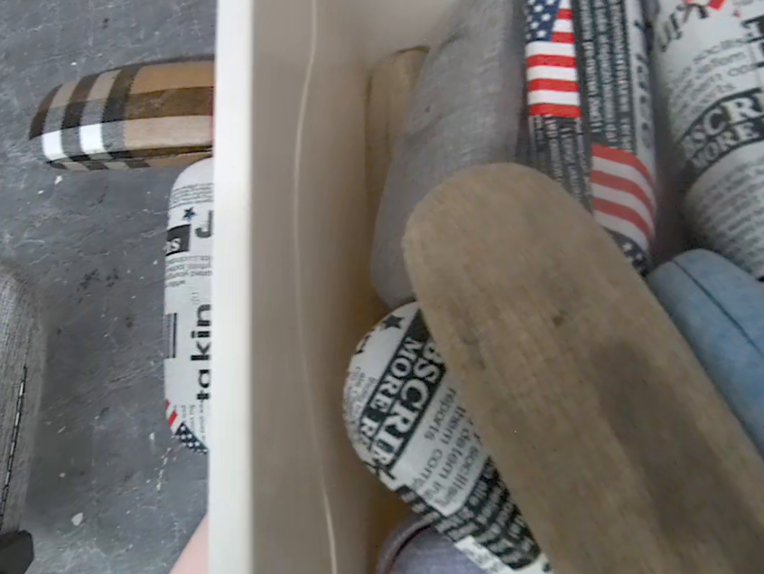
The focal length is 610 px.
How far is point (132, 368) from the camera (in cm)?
37.8
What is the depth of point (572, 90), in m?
0.20
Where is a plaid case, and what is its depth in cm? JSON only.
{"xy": [125, 118], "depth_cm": 38.3}
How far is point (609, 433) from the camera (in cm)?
14.0
